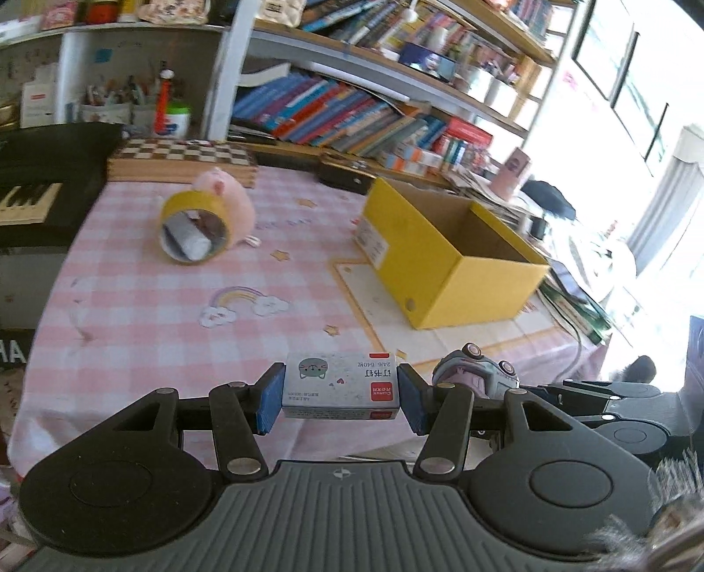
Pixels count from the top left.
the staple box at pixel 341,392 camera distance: 13.8 centimetres
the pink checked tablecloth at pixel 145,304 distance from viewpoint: 30.4 centimetres
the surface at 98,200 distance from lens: 41.4 centimetres
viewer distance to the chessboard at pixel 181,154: 52.3 centimetres
